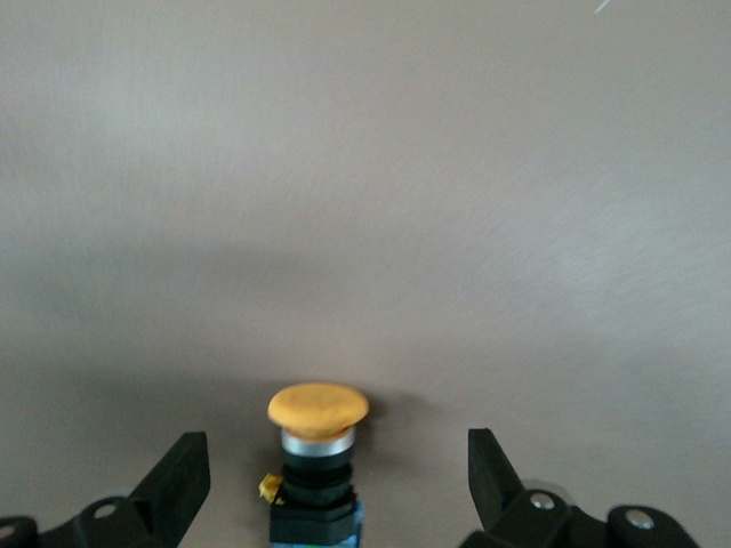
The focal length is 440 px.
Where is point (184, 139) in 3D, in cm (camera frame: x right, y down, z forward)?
(-7.7, -5.7, 18.4)

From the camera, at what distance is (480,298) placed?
0.613 feet

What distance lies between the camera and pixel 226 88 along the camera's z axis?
18.3 centimetres

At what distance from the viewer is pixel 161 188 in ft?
0.610

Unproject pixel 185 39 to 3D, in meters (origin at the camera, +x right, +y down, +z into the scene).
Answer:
(-0.076, -0.099, 0.183)

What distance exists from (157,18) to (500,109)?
0.487 feet

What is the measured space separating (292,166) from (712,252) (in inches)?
7.12

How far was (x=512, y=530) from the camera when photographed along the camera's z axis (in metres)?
0.092

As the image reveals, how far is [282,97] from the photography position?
183 millimetres

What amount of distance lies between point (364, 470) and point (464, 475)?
0.140ft

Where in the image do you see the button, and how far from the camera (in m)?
[318, 458], 0.168 m

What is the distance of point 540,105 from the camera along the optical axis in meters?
0.184

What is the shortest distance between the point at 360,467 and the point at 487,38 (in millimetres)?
190

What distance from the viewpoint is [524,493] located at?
0.108 meters

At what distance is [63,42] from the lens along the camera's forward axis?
0.185 metres
